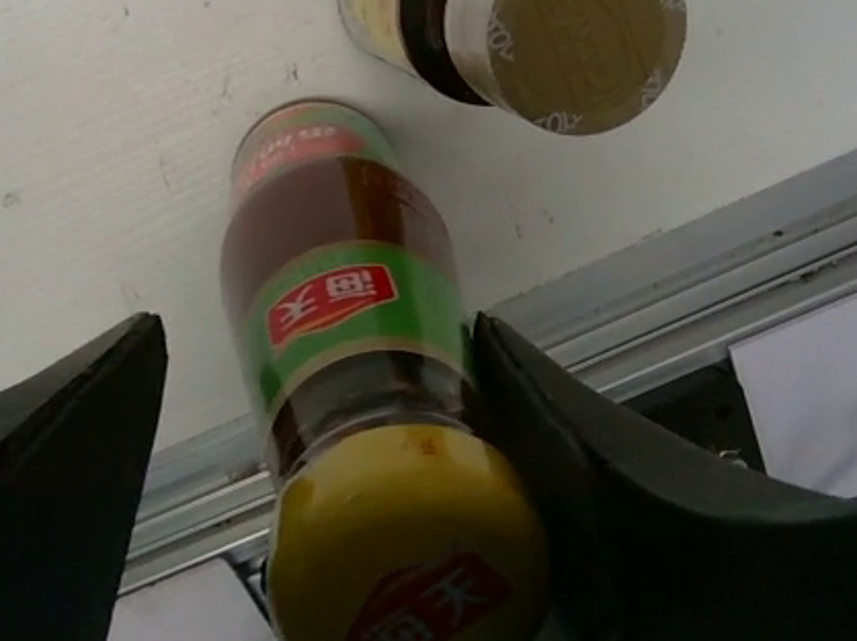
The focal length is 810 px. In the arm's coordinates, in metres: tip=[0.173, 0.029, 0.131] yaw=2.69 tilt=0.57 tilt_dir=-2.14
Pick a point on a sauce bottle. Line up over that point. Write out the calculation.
Sauce bottle: at (406, 562)
Spot straight below the gripper: (304, 179)
Error right in the image ≈ 0.008 m
Error up in the image ≈ 0.003 m
Image right, in the arm's axes = (cos(yaw), sin(yaw)) = (cos(2.69), sin(2.69)) = (-0.900, 0.436)
Image up, in the arm's axes = (-sin(yaw), cos(yaw)) = (-0.436, -0.900)
Move = error right · image right + error up · image up = 0.008 · (-0.900, 0.436) + 0.003 · (-0.436, -0.900) = (-0.009, 0.001) m
Target = tip + move = (0.173, 0.029) + (-0.009, 0.001) = (0.164, 0.030) m
Length of the move = √((-0.009)² + 0.001²) = 0.009 m
Lined up already (within 0.02 m)? 0.009 < 0.02, so yes
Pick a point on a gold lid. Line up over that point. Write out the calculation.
Gold lid: at (577, 9)
Spot straight below the gripper: (304, 179)
Error right in the image ≈ 0.033 m
Error up in the image ≈ 0.060 m
Image right, in the arm's axes = (cos(yaw), sin(yaw)) = (cos(2.69), sin(2.69)) = (-0.900, 0.436)
Image up, in the arm's axes = (-sin(yaw), cos(yaw)) = (-0.436, -0.900)
Move = error right · image right + error up · image up = 0.033 · (-0.900, 0.436) + 0.060 · (-0.436, -0.900) = (-0.056, -0.040) m
Target = tip + move = (0.173, 0.029) + (-0.056, -0.040) = (0.117, -0.011) m
Length of the move = √((-0.056)² + (-0.040)²) = 0.069 m
Lined up already (within 0.02 m)? 0.069 ≥ 0.02, so no
